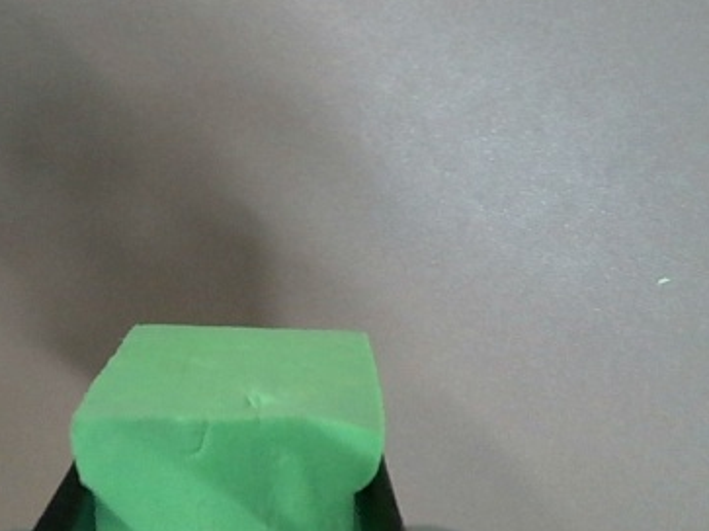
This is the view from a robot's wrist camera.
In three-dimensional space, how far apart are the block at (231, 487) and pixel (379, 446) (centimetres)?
about 2.8cm
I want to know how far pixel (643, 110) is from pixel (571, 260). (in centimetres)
about 5.4cm
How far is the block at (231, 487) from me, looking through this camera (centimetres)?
about 13.8cm
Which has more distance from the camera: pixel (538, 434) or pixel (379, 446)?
pixel (538, 434)
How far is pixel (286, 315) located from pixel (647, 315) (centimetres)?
about 12.3cm
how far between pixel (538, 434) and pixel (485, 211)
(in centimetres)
about 8.2cm
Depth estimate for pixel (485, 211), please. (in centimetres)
about 25.8cm
